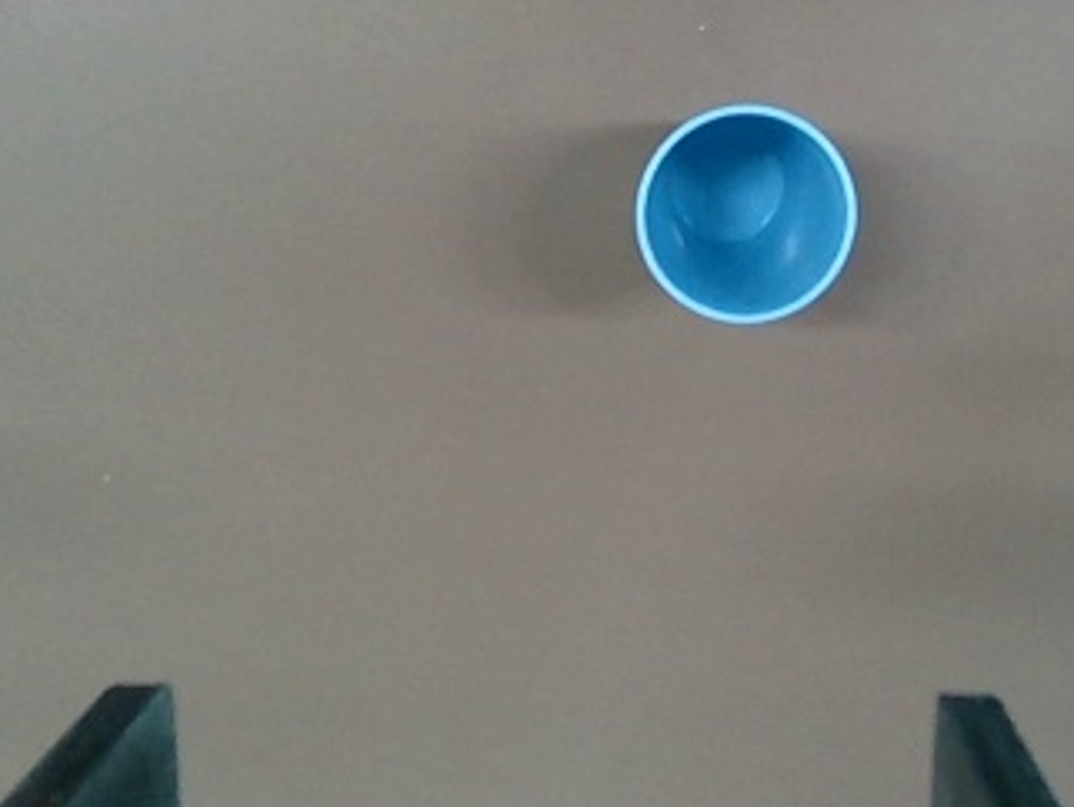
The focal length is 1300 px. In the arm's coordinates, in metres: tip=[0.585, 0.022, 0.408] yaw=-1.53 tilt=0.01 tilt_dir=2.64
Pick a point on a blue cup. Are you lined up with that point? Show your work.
Blue cup: pixel (745, 198)
Going straight down, the gripper lands at: (622, 276)
Gap right in the picture: about 0.053 m
Gap up in the picture: about 0.035 m
Picture right, in the arm's axes = (cos(yaw), sin(yaw)) = (cos(-1.53), sin(-1.53)) = (0.041, -0.999)
Picture up, in the arm's axes = (-sin(yaw), cos(yaw)) = (0.999, 0.041)
Move = gap right * picture right + gap up * picture up = 0.053 * (0.041, -0.999) + 0.035 * (0.999, 0.041) = (0.037, -0.052) m
Goal = tip + move = (0.585, 0.022) + (0.037, -0.052) = (0.622, -0.030) m
Distance to move = sqrt(0.037^2 + (-0.052)^2) = 0.064 m
Lined up (within 0.02 m)? 0.064 >= 0.02, so no
